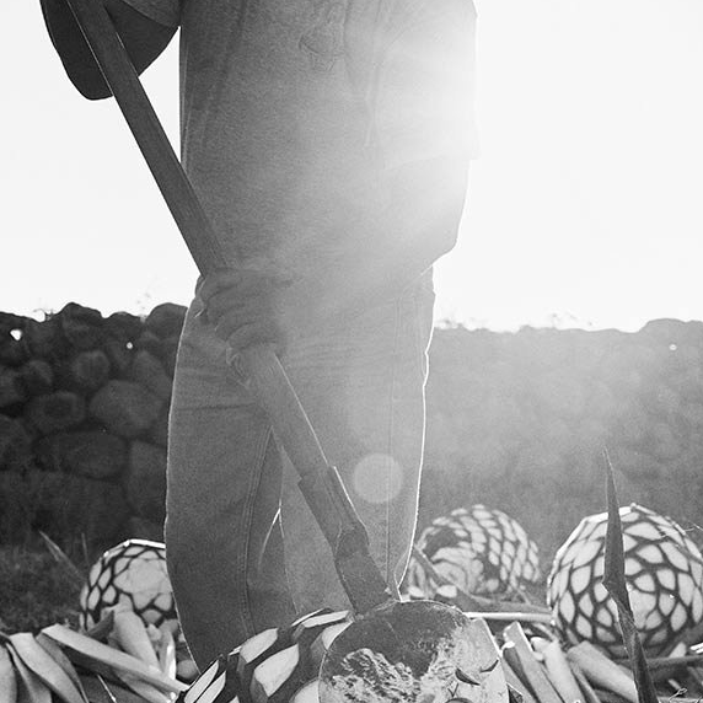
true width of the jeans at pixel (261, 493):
1.6 feet.
